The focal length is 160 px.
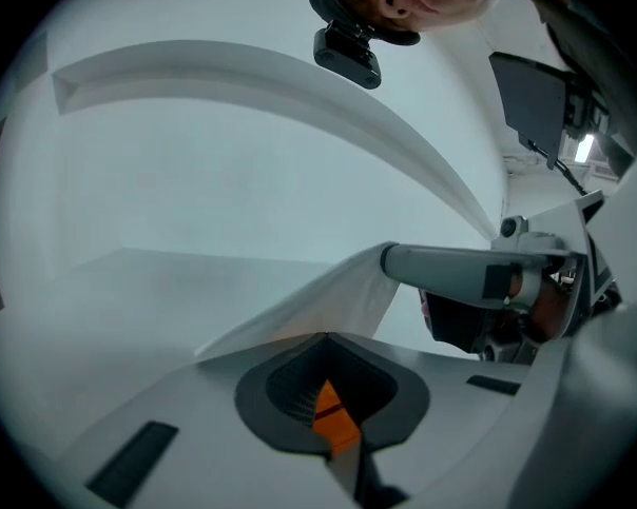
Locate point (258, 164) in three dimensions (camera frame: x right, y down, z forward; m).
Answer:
(-0.218, -0.326, 0.519)

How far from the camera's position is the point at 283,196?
0.59 meters

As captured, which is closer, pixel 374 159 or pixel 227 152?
pixel 227 152

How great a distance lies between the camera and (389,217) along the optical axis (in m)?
0.90

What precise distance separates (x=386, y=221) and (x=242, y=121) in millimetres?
860

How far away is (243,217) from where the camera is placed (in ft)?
1.77

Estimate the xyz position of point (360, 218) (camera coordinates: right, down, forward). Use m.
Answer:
(0.213, -0.185, 0.789)

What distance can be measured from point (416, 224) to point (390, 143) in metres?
0.60

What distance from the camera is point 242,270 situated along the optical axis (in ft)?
1.84

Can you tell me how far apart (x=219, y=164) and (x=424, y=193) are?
1.29m

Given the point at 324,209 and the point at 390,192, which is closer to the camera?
the point at 324,209

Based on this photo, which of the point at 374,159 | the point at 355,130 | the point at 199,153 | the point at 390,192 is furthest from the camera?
the point at 390,192

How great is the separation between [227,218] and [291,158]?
332 mm

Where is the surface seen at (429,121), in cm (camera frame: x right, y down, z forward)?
(66.9, -82.0, 67.7)

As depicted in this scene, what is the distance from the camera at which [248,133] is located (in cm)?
47.1

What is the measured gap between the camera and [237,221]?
1.750ft

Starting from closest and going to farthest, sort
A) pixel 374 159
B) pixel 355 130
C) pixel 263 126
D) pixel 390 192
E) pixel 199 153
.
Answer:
pixel 199 153
pixel 263 126
pixel 355 130
pixel 374 159
pixel 390 192

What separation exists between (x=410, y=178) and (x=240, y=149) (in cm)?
101.5

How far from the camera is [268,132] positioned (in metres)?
0.50

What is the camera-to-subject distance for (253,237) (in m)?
0.57

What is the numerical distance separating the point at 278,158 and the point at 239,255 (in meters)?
0.39

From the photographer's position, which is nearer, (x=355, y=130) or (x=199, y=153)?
(x=199, y=153)

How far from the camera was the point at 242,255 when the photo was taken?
56.4 centimetres
